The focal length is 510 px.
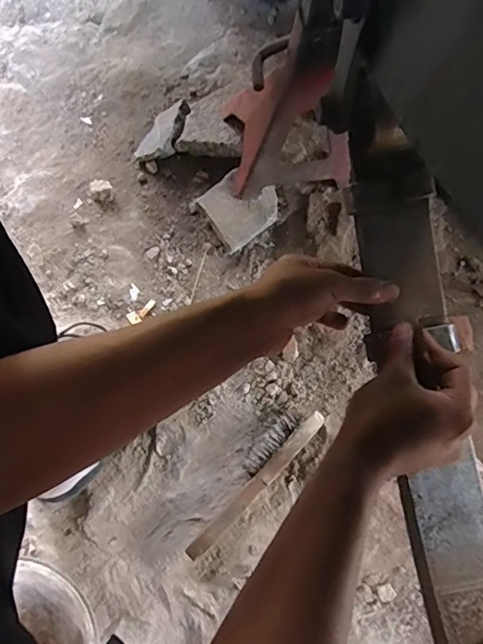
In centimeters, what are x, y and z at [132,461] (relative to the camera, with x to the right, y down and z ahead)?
(-14.8, 18.8, 67.9)

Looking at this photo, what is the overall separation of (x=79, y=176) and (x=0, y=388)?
0.603 m

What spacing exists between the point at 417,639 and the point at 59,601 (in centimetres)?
43.4

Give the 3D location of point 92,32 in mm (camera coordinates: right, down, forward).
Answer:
(-266, -519, 907)

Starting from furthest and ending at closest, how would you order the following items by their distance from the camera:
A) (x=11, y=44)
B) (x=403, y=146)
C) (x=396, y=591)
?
(x=11, y=44) > (x=396, y=591) > (x=403, y=146)

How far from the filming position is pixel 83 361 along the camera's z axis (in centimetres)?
32.4

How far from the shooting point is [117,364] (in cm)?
33.2

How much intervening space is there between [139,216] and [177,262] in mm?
100

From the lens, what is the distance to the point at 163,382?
1.147 feet

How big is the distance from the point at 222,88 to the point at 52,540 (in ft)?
2.343

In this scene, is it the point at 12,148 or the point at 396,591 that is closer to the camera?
the point at 396,591

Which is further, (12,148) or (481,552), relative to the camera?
(12,148)

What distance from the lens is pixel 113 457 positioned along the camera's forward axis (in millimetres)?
676

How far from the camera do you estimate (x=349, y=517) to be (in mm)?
333

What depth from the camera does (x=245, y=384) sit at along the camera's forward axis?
0.708 meters

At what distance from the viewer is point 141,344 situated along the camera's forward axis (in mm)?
344

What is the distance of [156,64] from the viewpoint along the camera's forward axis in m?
0.874

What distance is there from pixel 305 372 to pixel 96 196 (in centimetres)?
42.6

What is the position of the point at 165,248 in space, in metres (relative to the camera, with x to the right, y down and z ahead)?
(-0.118, -0.114, 0.781)

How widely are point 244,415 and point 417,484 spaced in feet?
0.967

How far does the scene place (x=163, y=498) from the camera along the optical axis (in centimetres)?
66.9

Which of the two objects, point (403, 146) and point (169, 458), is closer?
point (403, 146)

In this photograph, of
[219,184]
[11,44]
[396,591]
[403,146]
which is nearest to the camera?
[403,146]
